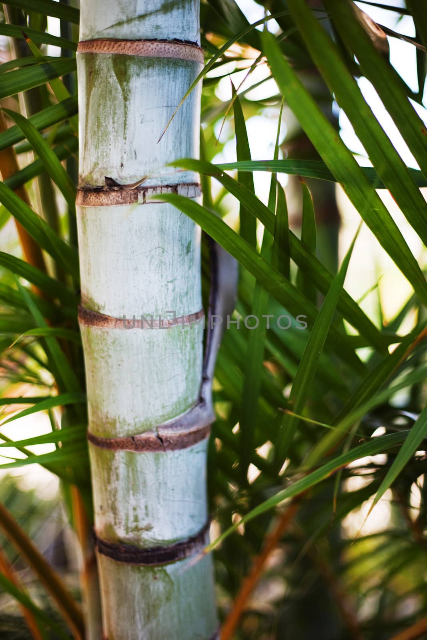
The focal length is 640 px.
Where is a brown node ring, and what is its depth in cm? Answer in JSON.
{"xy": [143, 49], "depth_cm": 35.5}
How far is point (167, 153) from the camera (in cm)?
37.2
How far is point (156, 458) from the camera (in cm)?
41.7
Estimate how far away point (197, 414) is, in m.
0.426
